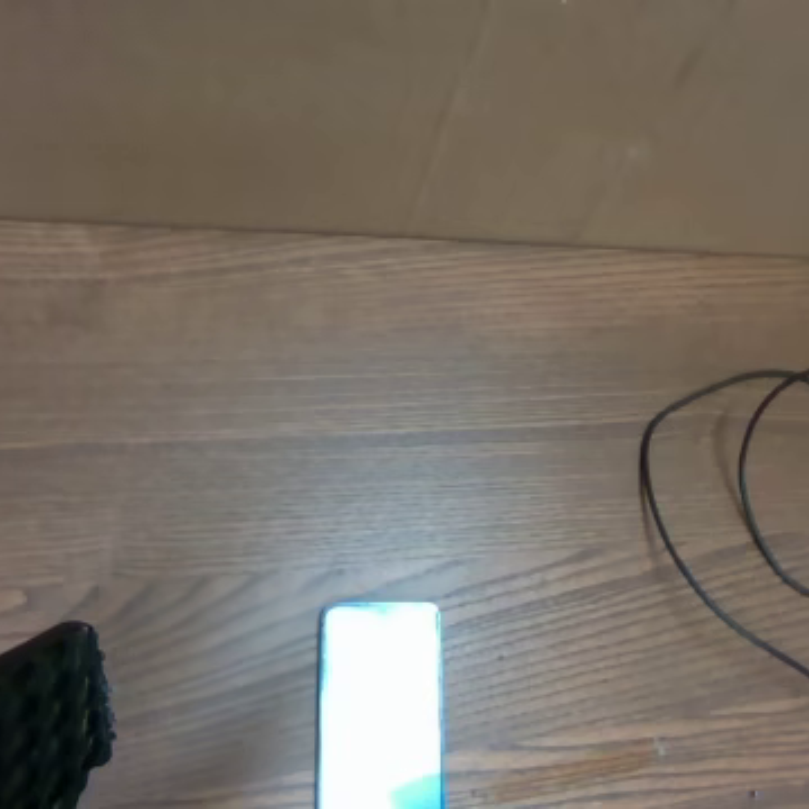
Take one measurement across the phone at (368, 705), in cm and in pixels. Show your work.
Real size ≈ 7.5 cm
Opposite edges: (320, 705), (441, 705)
Size in pixels = 441 − 320 = 121 px
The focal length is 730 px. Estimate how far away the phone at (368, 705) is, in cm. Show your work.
Distance from the camera = focal length × real size / size in pixels = 730 × 7.5 / 121 = 45.2 cm
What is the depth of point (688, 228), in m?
0.623
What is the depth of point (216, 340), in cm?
51.3
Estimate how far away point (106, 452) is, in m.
0.466
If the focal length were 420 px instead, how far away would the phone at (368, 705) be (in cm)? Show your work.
Distance from the camera = focal length × real size / size in pixels = 420 × 7.5 / 121 = 26.0 cm
